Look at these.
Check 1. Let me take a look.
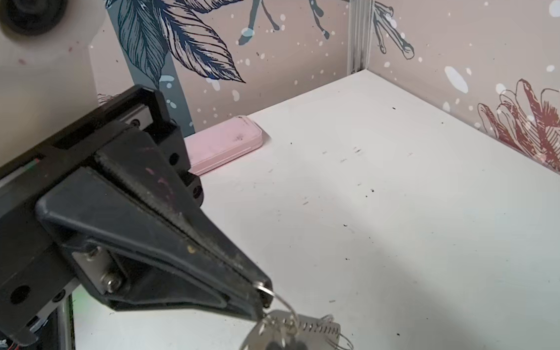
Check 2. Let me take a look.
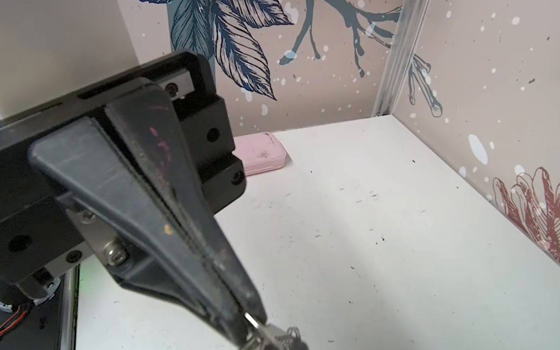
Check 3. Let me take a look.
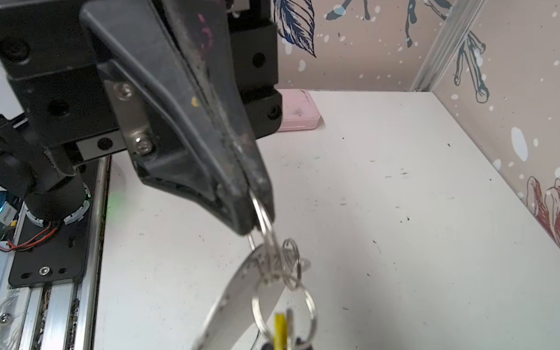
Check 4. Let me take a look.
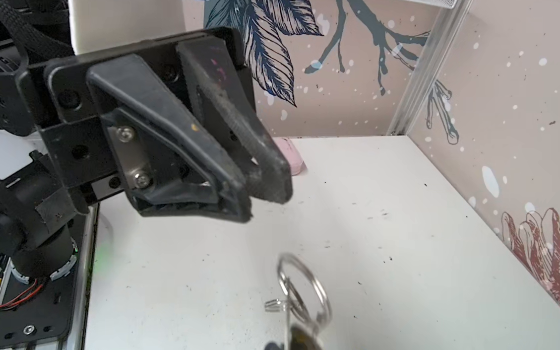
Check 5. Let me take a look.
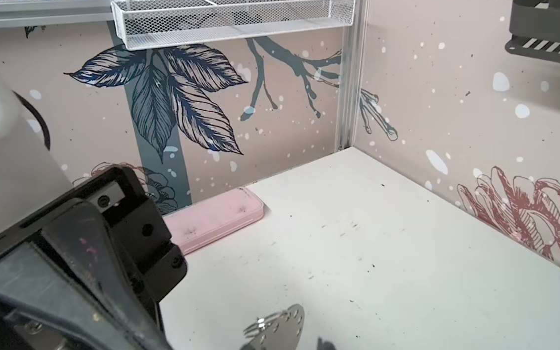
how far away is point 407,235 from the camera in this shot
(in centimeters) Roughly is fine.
62 cm
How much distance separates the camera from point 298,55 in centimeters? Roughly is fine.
79 cm
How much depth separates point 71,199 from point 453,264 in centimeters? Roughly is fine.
41 cm
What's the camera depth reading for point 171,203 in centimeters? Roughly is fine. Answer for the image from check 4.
15 cm
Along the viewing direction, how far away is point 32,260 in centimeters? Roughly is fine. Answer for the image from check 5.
13 cm
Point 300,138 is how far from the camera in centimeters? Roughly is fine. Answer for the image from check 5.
89 cm
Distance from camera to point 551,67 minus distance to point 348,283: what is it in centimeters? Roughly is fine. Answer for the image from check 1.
9 cm
